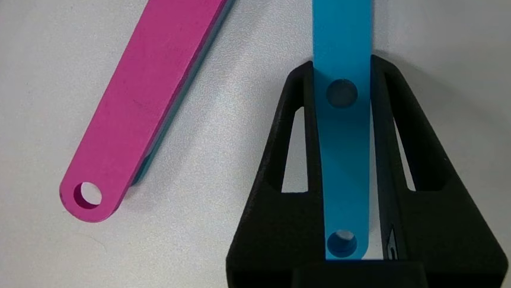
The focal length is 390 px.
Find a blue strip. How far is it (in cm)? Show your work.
Location: (341, 20)
Opposite edges: (313, 76), (370, 76)
Span in pixels = 370 - 313 = 57 px
Physical span ≈ 1.8 cm
Depth = focal length * physical span / span in pixels = 390 * 1.8 / 57 = 12.3 cm
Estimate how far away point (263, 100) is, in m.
0.129
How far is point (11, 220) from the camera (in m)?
0.139
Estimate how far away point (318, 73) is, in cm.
12.1
